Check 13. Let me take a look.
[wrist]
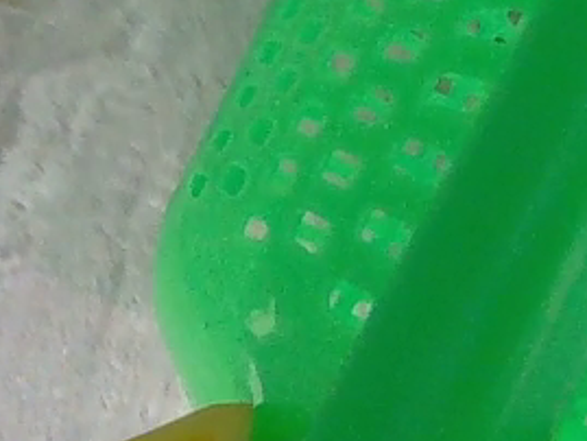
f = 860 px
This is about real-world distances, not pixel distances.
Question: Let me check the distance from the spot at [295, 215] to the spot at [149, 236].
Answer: 10.4 centimetres.

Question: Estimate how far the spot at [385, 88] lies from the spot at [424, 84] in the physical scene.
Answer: 0.6 centimetres.

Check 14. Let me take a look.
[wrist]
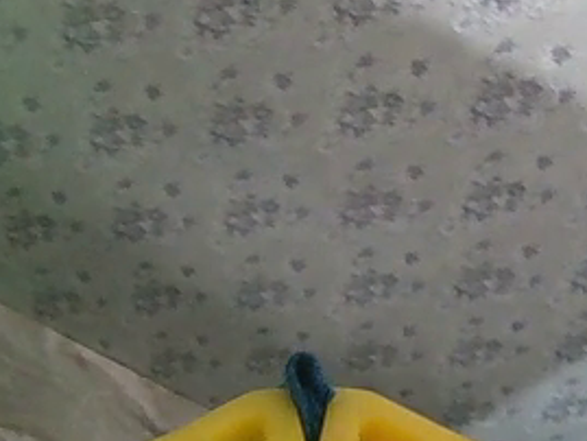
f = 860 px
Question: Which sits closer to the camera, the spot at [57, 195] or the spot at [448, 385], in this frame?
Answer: The spot at [57, 195].

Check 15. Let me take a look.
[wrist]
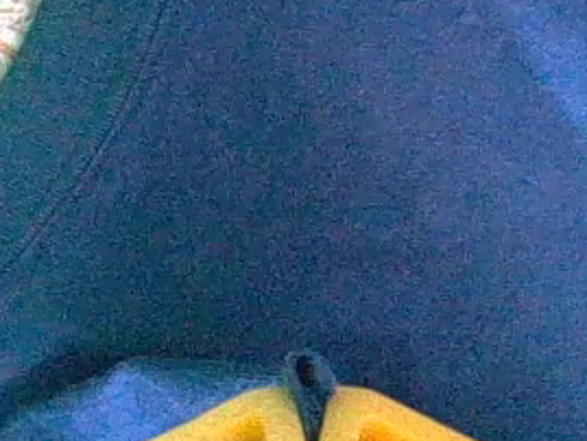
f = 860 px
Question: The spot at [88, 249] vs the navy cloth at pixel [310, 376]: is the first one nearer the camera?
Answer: No.

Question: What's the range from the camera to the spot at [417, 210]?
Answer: 21.1 centimetres.

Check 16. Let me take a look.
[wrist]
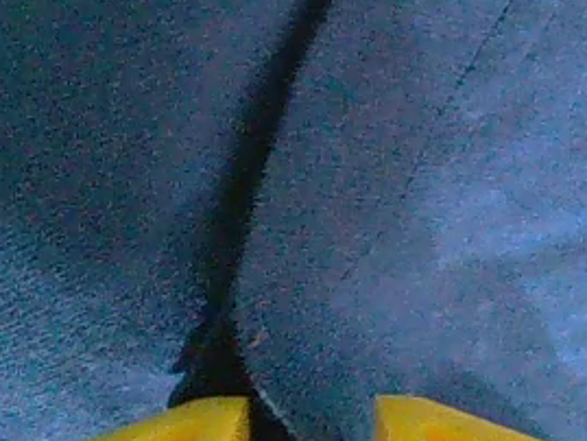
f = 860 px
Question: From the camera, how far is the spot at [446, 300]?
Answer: 12.0 centimetres.

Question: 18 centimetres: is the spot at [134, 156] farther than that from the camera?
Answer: No.

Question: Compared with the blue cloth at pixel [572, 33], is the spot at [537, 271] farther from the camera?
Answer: Yes.

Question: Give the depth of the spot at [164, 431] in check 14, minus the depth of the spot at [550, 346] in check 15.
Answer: 53.3 centimetres.

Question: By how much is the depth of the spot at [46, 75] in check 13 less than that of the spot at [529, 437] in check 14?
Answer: 62.6 centimetres.

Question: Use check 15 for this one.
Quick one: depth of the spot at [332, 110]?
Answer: 19.3 centimetres.

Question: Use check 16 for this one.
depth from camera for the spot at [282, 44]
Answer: 8.5 centimetres.

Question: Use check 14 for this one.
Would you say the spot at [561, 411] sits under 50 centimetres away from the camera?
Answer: No.

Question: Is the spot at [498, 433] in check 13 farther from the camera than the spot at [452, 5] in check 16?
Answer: No.

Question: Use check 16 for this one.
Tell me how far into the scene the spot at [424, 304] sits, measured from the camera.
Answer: 11.7 centimetres.

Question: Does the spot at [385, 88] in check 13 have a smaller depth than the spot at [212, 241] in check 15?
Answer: Yes.

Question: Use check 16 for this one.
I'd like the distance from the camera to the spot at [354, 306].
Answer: 10.7 centimetres.

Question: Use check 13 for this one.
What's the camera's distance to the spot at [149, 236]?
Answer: 20.3 centimetres.

